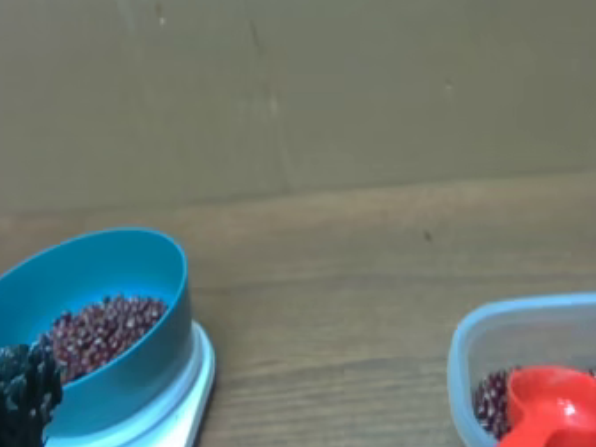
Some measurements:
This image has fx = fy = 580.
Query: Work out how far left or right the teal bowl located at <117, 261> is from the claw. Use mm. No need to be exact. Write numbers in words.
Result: left: one hundred eighty-six millimetres
